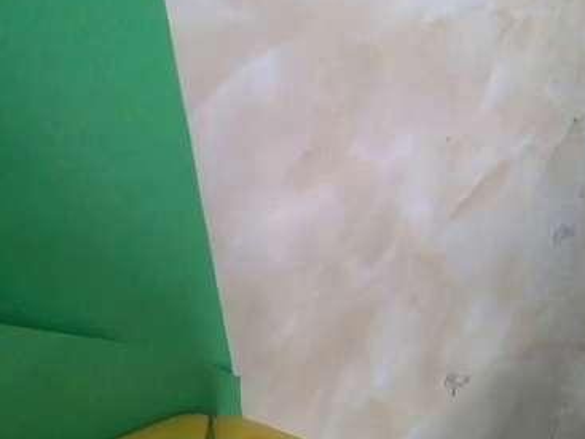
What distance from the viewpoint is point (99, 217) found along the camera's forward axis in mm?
70

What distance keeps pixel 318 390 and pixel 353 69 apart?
55 millimetres

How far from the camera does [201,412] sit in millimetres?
90

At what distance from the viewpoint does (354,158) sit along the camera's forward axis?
10.4 cm

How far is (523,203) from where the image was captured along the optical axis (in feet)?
0.505

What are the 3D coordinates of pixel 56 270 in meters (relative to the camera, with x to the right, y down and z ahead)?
(-0.026, 0.006, 0.068)

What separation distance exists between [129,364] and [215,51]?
1.61 inches

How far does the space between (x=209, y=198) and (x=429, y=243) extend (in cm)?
5.9

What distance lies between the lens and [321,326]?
0.356 ft

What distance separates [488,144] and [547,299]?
0.065 m

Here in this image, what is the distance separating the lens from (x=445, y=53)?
0.377 feet

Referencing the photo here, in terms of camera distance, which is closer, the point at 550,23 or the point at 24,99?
the point at 24,99

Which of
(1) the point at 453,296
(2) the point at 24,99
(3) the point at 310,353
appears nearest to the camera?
(2) the point at 24,99

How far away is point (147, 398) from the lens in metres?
0.081

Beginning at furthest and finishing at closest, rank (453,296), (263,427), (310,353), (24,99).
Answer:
1. (453,296)
2. (310,353)
3. (263,427)
4. (24,99)

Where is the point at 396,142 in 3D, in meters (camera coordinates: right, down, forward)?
(0.017, -0.013, 0.111)

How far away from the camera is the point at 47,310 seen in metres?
0.068

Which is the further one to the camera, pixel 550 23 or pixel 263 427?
pixel 550 23

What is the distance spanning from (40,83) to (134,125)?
0.012 m

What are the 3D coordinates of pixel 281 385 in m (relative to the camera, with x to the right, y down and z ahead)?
(-0.002, 0.027, 0.104)

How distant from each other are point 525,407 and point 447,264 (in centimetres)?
7.9

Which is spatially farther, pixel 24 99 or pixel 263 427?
pixel 263 427

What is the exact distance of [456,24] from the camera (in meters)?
0.115
